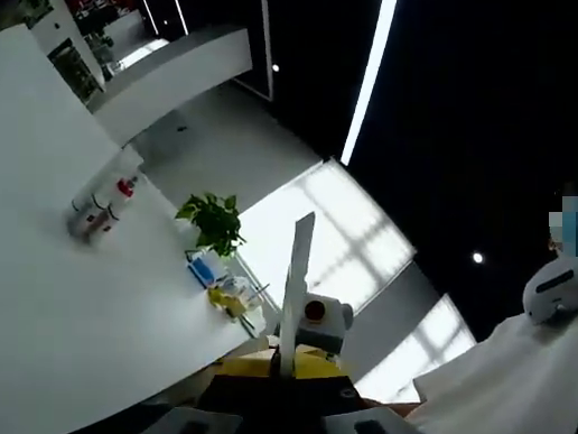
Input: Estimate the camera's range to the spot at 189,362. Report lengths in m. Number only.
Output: 0.40
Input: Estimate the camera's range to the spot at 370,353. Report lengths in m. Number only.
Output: 2.28
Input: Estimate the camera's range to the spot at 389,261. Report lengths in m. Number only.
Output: 2.71
